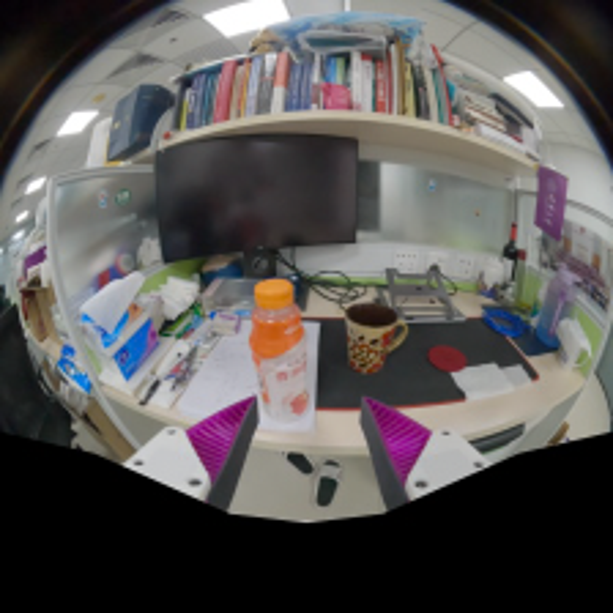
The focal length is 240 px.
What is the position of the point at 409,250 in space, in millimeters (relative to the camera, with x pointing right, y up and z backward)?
(324, 175, -705)

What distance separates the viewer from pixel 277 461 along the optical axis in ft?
3.101

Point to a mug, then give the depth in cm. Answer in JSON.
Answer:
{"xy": [376, 335], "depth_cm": 35.2}

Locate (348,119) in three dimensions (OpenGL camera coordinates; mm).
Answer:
(87, 395, -385)

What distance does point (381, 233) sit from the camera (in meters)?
0.724

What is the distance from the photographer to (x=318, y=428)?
0.993 feet

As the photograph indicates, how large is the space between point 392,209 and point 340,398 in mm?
600

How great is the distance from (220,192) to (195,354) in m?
0.399

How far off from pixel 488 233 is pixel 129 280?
3.480 feet

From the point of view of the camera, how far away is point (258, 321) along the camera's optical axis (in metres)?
0.237

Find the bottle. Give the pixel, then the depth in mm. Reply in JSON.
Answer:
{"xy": [280, 357], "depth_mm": 244}

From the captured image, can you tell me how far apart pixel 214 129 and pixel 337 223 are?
0.421 metres

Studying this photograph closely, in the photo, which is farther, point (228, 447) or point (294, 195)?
point (294, 195)

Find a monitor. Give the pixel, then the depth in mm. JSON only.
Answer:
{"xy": [258, 198], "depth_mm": 568}

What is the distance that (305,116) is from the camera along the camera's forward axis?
0.389 metres

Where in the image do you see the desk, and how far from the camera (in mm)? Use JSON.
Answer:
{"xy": [466, 411], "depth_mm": 287}

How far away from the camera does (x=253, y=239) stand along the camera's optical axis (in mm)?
615

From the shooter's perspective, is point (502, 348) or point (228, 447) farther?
point (502, 348)

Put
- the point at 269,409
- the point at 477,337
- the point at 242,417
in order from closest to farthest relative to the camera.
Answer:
the point at 242,417 < the point at 269,409 < the point at 477,337

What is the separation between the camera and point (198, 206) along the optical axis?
536mm

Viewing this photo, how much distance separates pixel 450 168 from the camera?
583 millimetres
